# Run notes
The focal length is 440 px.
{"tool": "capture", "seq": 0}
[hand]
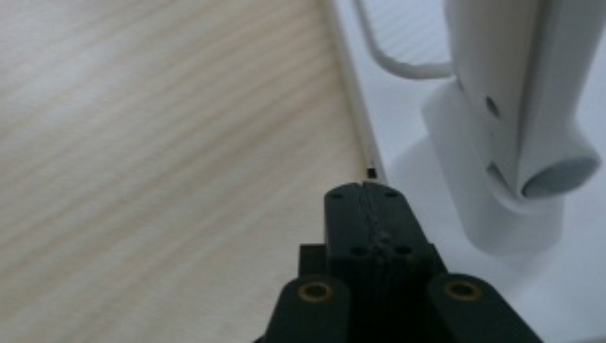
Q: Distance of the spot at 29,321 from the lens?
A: Roughly 0.107 meters from the viewpoint.
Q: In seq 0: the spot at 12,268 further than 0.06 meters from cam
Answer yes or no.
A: Yes.
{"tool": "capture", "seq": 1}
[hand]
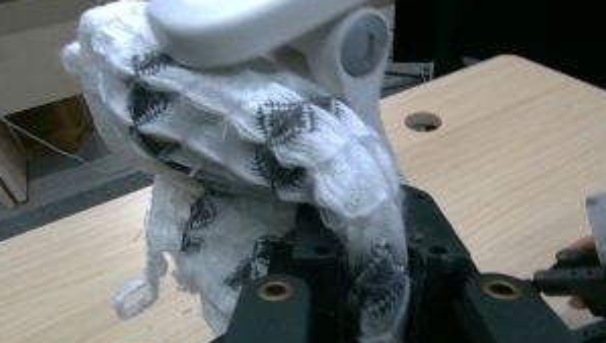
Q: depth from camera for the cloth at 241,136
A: Roughly 0.081 meters from the viewpoint.
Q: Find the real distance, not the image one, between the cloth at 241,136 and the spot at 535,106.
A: Looks like 0.608 meters.
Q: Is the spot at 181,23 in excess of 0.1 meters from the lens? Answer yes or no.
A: No.
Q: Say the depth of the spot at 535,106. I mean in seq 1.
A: Roughly 0.586 meters from the viewpoint.
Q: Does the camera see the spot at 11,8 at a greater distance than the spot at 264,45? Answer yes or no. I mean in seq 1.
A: Yes.
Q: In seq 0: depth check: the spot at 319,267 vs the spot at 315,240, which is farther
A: The spot at 315,240, by depth.
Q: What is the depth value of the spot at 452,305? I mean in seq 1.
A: 0.075 meters.
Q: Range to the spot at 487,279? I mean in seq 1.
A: Looks like 0.071 meters.
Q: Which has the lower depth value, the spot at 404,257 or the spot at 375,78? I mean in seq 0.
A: It's the spot at 404,257.
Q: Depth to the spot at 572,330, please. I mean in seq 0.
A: Roughly 0.084 meters from the viewpoint.
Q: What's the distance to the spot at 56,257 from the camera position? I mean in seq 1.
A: It's 0.464 meters away.
